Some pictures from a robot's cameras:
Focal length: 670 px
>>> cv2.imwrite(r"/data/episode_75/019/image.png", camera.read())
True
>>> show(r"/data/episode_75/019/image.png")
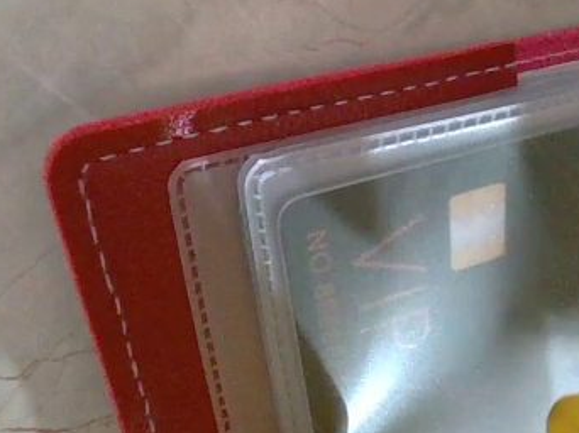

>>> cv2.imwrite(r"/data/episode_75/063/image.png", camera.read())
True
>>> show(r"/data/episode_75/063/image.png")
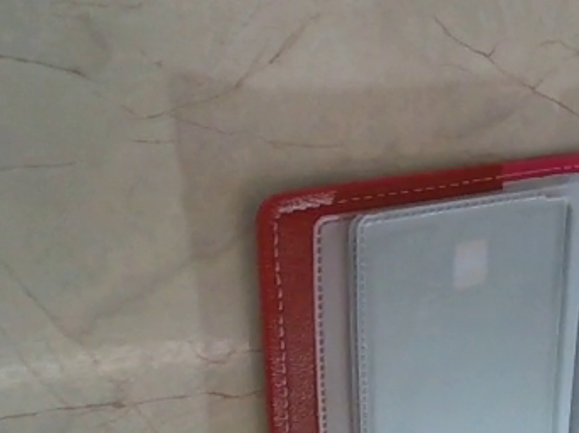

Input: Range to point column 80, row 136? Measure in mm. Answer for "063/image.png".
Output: It's roughly 125 millimetres from the lens.
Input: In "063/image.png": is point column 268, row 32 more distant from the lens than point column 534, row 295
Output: no
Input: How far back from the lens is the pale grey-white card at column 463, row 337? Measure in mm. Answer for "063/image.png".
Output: I'd estimate 151 millimetres.
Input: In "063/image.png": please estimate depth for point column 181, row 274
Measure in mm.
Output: Close to 138 millimetres.
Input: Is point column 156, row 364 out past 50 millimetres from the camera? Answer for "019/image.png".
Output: yes
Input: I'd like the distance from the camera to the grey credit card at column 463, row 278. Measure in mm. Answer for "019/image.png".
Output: Close to 92 millimetres.
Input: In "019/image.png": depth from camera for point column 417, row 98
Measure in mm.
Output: 83 millimetres or so.
